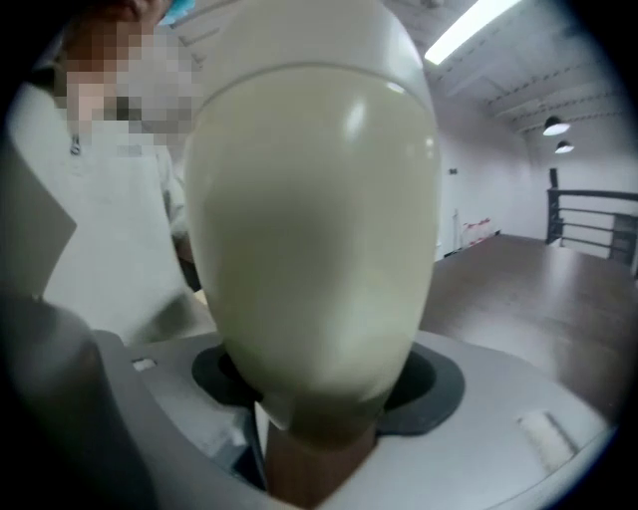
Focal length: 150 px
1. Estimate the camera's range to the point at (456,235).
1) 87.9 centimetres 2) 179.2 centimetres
2) 179.2 centimetres
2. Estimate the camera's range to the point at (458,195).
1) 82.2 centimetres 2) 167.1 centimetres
2) 167.1 centimetres
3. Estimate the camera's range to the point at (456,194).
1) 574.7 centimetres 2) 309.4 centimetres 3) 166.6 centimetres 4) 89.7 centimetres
3) 166.6 centimetres
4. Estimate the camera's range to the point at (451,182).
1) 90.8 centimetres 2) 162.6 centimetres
2) 162.6 centimetres
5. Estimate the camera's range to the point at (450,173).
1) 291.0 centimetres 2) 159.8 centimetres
2) 159.8 centimetres
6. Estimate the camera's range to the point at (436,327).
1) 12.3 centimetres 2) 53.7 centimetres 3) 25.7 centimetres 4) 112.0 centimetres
3) 25.7 centimetres
